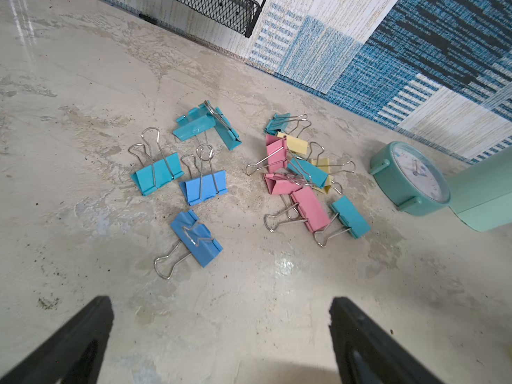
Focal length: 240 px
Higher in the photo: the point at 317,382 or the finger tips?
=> the finger tips
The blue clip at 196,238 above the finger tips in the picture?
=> yes
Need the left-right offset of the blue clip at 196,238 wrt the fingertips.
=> left 2.6 cm
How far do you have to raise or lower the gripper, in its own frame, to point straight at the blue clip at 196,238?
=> down 6.4 cm
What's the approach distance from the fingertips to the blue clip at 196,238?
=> roughly 11.2 cm
